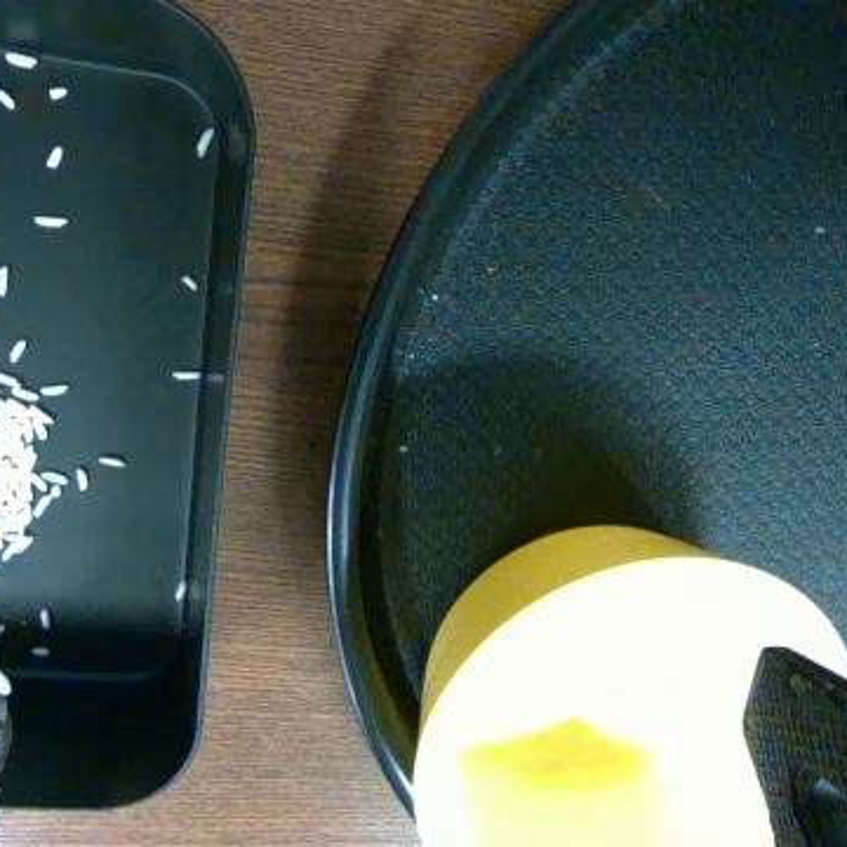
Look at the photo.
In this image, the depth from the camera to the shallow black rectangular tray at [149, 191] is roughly 7.4 in.
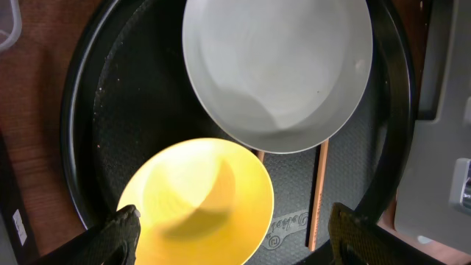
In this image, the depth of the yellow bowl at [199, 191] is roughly 8.6 in.
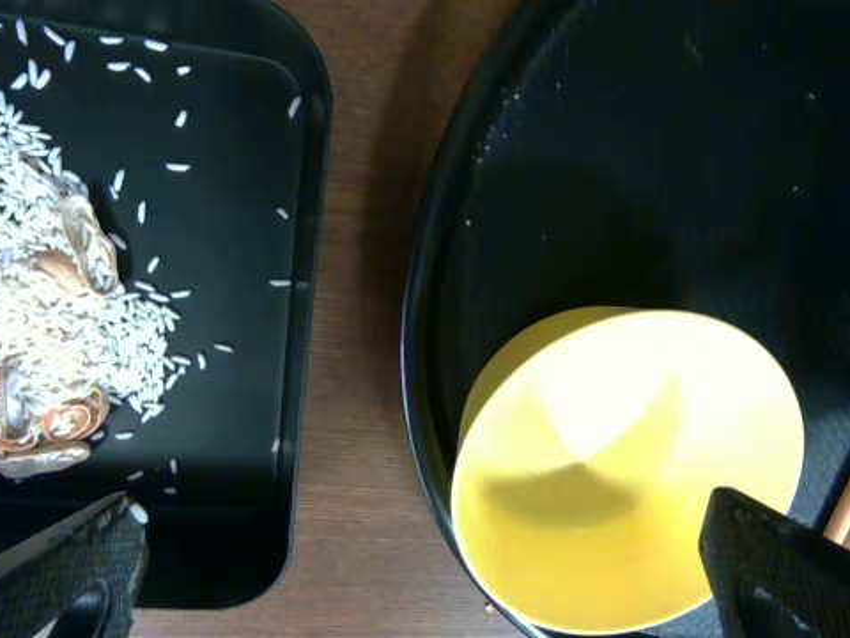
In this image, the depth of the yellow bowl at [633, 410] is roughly 8.7 in.
